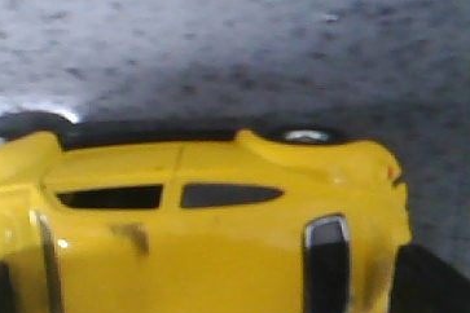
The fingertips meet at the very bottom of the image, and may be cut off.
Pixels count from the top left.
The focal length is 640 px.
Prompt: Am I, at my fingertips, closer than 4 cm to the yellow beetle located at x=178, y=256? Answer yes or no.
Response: yes

